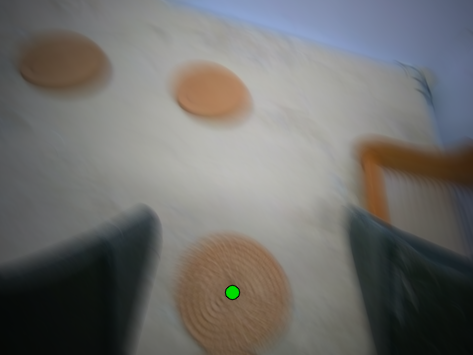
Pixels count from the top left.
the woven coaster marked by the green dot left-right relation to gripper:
left
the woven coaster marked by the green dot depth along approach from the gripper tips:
1.5cm
